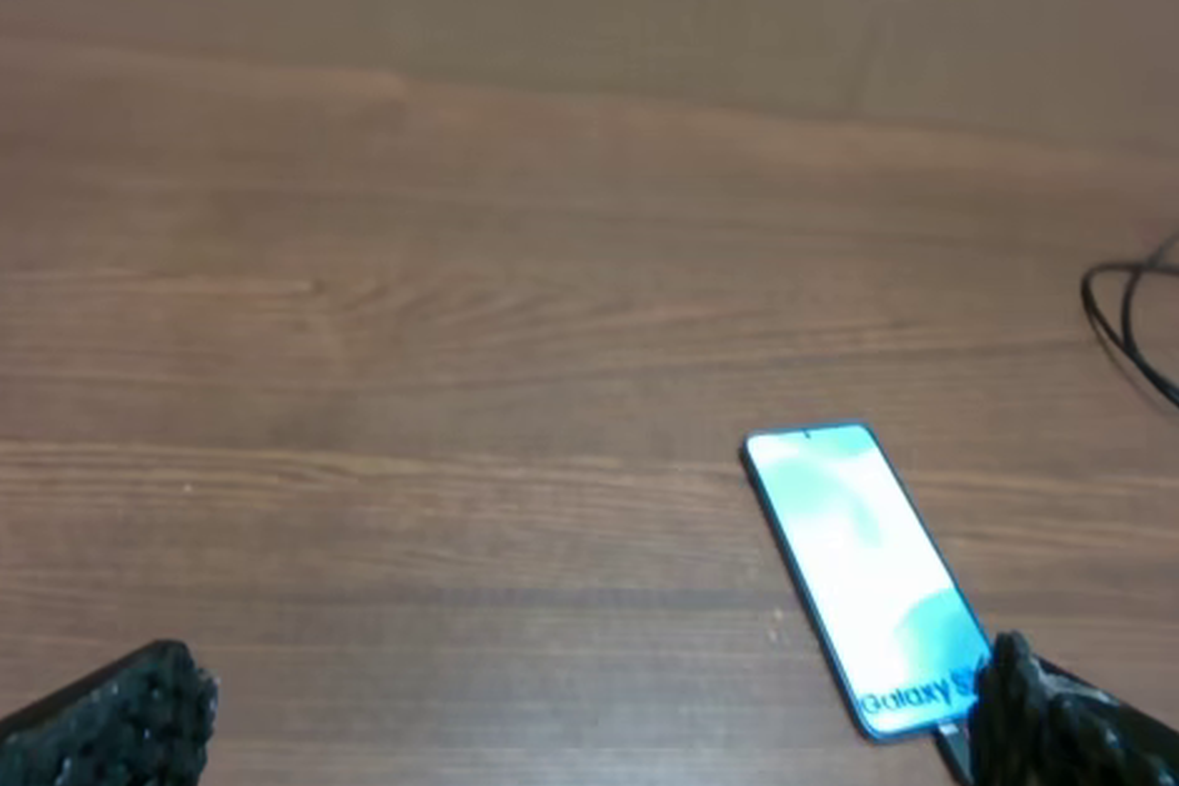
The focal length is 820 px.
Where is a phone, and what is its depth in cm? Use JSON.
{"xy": [889, 609], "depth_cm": 37.3}
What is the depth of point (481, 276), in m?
0.494
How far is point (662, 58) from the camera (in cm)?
65.1
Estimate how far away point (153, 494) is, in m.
0.366
